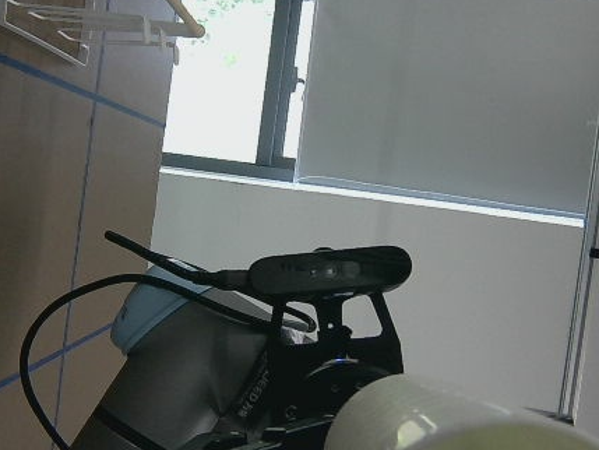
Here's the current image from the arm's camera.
### Camera-to-point (x=39, y=255) range?
Options: 2.9 feet | 1.8 feet | 1.1 feet
2.9 feet

### Which sits further from the lens, point (x=527, y=203) or point (x=63, y=372)?
Options: point (x=63, y=372) | point (x=527, y=203)
point (x=527, y=203)

### Next: depth of point (x=432, y=250) minus depth of point (x=4, y=144).
Options: 1.8 feet | 1.0 feet | 3.2 feet | 5.6 feet
5.6 feet

### what depth is point (x=571, y=87) at
Options: 17.2 feet | 8.2 feet
8.2 feet

### Camera-to-point (x=448, y=308) range?
Options: 3.8 feet | 8.1 feet
8.1 feet

### Say how far point (x=527, y=203) is from point (x=39, y=255).
Options: 32.4 feet | 6.8 feet | 14.8 feet
6.8 feet

### Compute the norm of the vector from point (x=448, y=308) to point (x=4, y=144).
Options: 11.2 feet | 6.5 feet
6.5 feet

